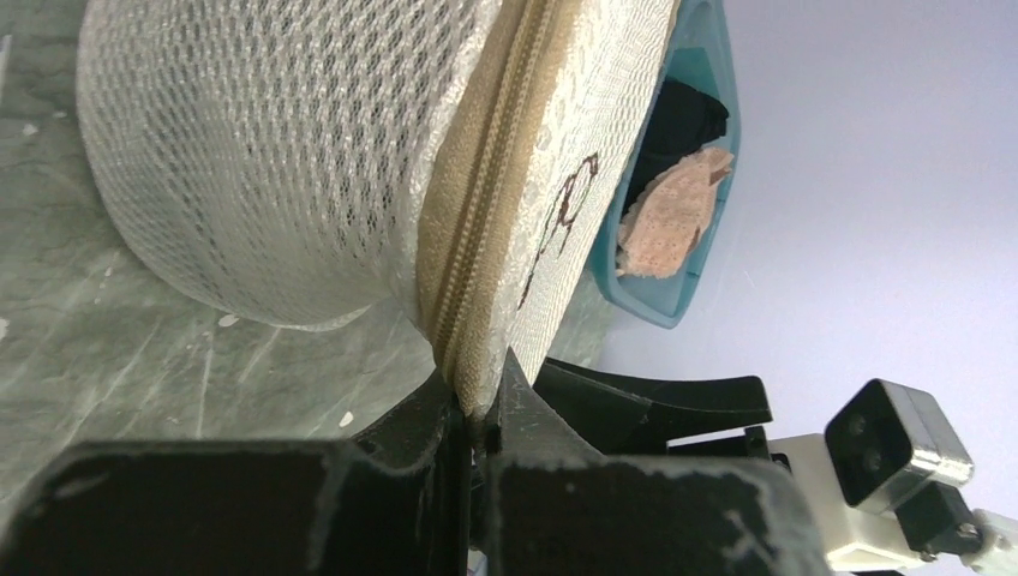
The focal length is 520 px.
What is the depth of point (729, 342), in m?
0.64
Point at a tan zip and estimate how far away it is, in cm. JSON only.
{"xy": [481, 161], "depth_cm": 8.6}
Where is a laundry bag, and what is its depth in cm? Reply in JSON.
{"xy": [358, 153], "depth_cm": 10.1}
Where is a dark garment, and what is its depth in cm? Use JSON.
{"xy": [687, 125], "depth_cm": 49.8}
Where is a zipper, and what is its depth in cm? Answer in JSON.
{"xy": [478, 210], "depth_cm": 8.8}
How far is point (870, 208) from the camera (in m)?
0.58
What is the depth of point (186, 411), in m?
0.22
